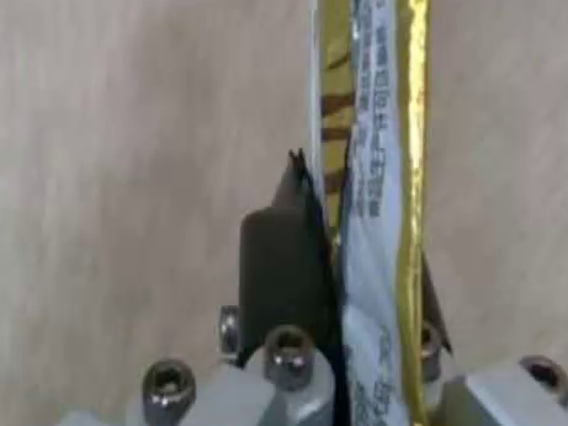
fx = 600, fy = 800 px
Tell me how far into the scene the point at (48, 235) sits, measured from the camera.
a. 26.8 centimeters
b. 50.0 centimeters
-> a. 26.8 centimeters
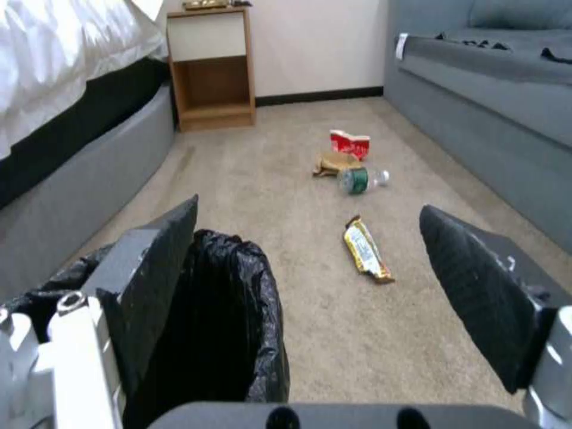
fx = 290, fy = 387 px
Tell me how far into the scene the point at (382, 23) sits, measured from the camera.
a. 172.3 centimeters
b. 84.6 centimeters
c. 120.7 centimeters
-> a. 172.3 centimeters
